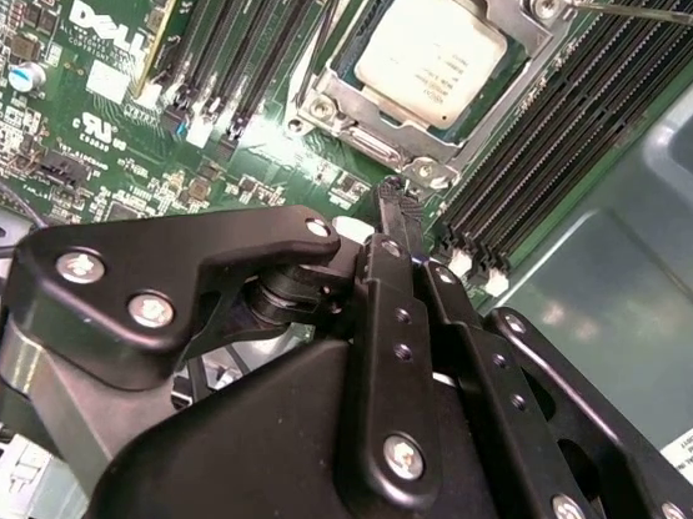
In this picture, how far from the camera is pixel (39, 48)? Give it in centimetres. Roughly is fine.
17
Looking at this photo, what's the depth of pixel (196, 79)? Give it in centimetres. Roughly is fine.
17
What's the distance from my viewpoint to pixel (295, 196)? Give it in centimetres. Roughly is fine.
21
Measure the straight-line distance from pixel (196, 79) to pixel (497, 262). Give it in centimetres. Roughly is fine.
14
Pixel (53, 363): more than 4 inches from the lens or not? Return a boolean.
false
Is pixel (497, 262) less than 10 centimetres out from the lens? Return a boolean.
false
